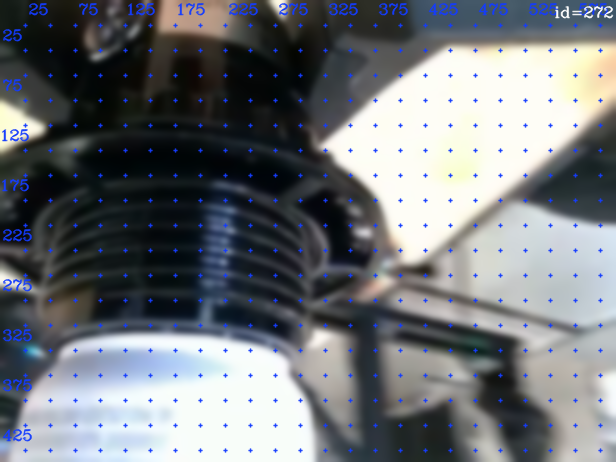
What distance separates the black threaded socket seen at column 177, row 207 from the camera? Approx. 2.4 in
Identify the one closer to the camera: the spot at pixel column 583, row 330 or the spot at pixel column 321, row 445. The spot at pixel column 321, row 445
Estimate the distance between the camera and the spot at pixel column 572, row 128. Approx. 16.4 in
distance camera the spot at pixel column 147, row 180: Approx. 2.4 in
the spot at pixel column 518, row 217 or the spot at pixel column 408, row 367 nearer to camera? The spot at pixel column 518, row 217
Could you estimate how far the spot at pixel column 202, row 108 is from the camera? Approx. 2.4 in
